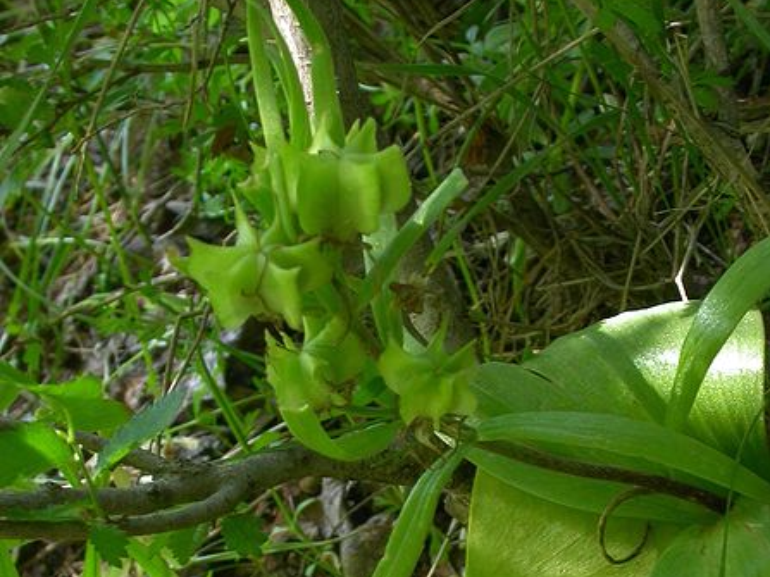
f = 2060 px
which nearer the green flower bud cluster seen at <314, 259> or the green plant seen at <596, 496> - the green flower bud cluster
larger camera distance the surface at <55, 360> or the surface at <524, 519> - the surface at <55, 360>
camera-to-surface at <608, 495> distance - 0.548 meters
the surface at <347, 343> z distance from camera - 0.483 meters
